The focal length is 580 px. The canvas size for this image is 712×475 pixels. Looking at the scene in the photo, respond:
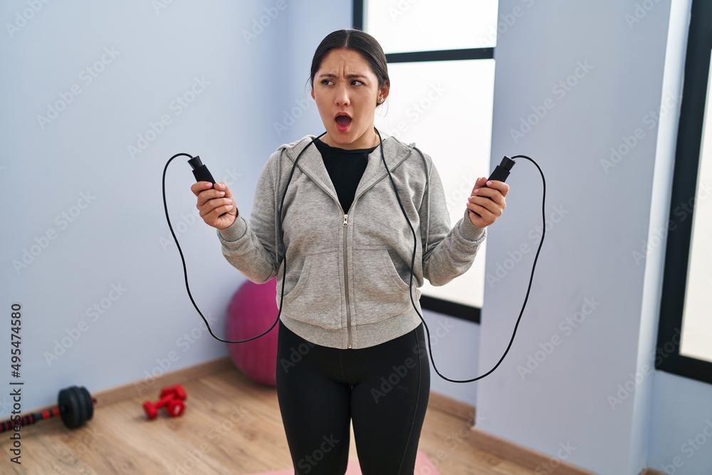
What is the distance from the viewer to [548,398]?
212 centimetres

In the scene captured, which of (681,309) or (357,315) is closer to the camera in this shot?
(357,315)

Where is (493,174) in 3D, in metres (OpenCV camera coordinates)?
(0.28, -0.13, 1.18)

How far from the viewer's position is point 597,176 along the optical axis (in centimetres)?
193

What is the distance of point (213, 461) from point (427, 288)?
1237mm

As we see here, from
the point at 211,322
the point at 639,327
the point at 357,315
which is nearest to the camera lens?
the point at 357,315

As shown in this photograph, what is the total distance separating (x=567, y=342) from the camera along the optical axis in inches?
81.1

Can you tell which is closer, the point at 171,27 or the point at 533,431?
the point at 533,431

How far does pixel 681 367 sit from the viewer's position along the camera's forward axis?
1988mm

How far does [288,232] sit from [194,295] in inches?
71.9

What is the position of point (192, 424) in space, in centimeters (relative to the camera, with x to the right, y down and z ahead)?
(-71, 81, 252)

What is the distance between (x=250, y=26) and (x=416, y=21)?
0.88m

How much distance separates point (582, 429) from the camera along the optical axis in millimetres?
2047

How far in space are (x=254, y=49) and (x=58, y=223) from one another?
1303mm

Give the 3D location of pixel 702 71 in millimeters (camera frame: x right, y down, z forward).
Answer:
(1110, -531, 1862)

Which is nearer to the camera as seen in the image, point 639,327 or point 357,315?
point 357,315

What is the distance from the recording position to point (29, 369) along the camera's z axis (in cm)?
242

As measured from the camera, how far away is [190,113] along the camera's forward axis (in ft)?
9.20

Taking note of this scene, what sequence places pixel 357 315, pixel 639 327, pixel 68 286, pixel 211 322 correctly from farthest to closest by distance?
pixel 211 322 > pixel 68 286 > pixel 639 327 > pixel 357 315

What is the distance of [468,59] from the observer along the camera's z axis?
2.47 metres

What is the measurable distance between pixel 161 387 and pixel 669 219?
2349 mm

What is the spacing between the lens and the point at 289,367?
1.29 metres

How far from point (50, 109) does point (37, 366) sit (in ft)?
3.51
